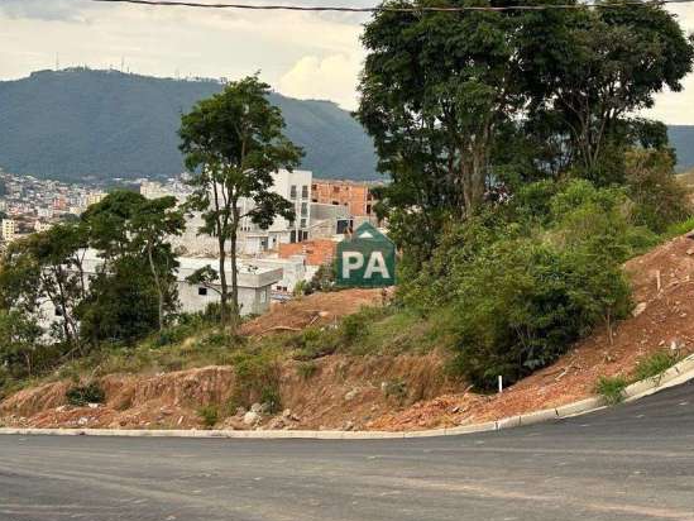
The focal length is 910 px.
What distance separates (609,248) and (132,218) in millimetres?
34127

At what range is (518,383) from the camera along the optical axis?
1560cm

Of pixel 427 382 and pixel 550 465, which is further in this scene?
pixel 427 382

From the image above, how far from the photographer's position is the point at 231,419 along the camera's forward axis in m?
22.3

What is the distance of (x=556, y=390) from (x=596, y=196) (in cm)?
680

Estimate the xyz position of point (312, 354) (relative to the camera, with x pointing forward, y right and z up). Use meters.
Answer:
(23.96, -0.90, -2.49)

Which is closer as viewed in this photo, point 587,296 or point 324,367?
point 587,296

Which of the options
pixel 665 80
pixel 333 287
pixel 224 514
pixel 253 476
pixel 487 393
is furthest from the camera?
pixel 333 287

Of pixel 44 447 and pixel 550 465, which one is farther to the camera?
pixel 44 447

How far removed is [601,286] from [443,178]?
2125 centimetres

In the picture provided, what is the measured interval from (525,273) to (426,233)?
807 inches

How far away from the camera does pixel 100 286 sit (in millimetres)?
49063

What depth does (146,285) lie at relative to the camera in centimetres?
4908

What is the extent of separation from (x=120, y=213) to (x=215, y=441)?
32.0 m

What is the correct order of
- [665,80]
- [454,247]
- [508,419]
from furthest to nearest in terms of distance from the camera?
[665,80] → [454,247] → [508,419]

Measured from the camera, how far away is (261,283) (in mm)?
68763

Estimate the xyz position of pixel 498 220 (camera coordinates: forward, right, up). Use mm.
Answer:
(26045, 4375, 1148)

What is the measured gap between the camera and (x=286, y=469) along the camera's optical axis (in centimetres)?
1182

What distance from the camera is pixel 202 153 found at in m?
33.9

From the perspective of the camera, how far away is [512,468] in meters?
9.91

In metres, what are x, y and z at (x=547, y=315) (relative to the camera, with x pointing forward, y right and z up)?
(15.59, 3.47, -0.95)

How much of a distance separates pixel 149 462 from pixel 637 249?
1125cm

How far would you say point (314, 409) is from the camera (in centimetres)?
2098
